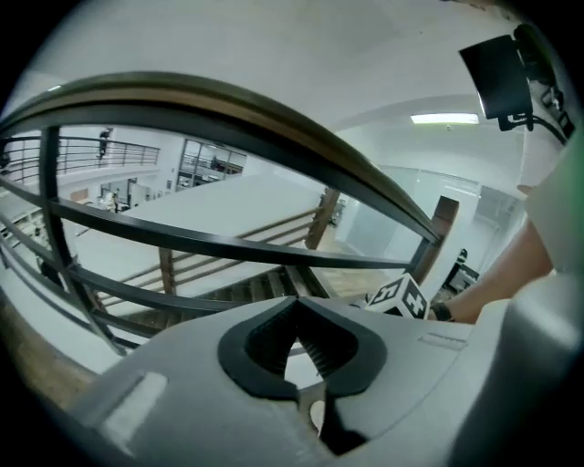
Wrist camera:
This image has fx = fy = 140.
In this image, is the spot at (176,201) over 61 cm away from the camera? yes
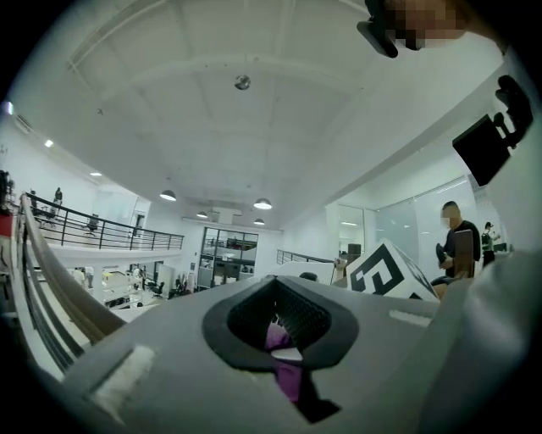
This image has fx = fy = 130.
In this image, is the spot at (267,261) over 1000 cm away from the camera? no
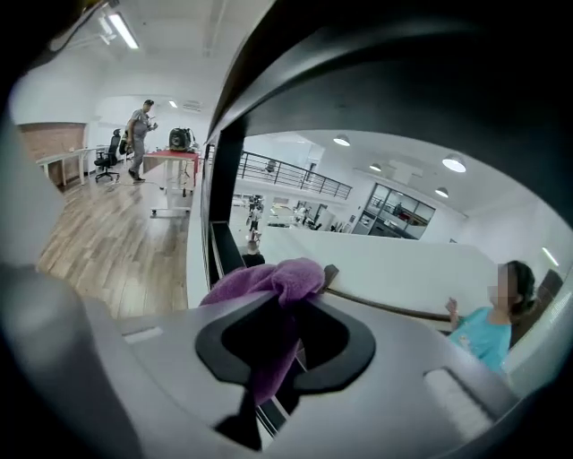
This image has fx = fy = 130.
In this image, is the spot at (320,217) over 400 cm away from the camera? yes
